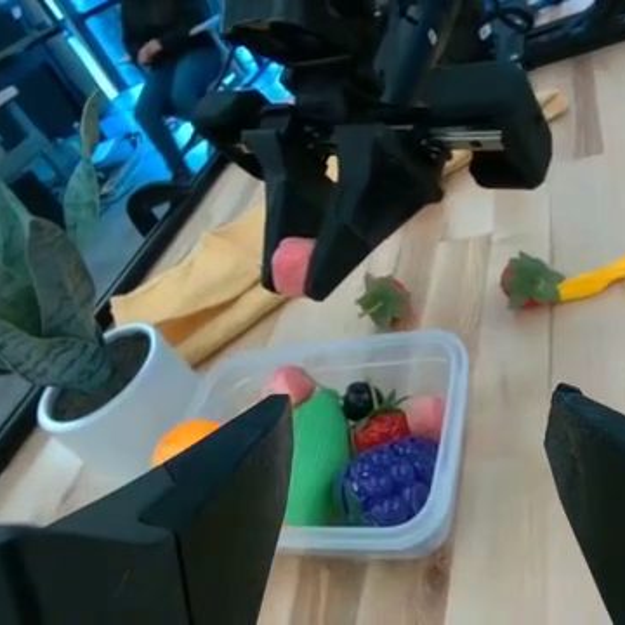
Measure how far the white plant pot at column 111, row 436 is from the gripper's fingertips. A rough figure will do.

30 cm

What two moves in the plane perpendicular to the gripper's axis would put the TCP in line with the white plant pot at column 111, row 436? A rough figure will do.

17 cm left, then 13 cm down

